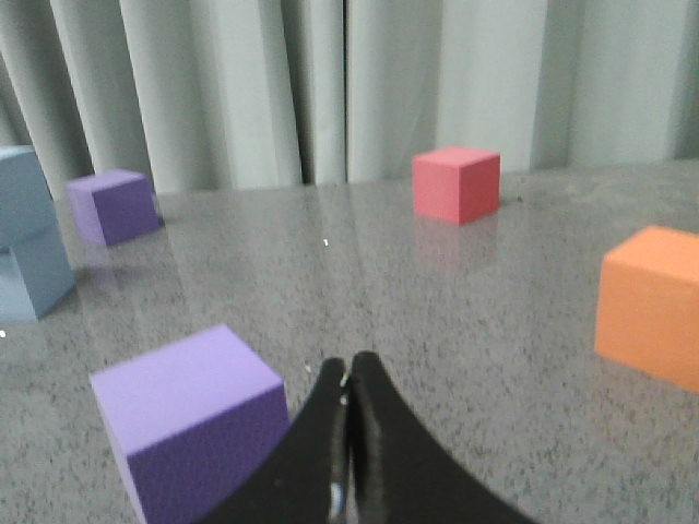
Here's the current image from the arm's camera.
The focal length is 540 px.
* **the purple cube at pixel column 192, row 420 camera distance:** 195 mm
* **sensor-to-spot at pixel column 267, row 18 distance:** 622 mm
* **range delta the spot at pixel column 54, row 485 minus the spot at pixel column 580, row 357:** -56 mm
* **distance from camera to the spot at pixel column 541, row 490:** 228 mm
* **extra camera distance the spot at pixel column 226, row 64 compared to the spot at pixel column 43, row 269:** 246 mm
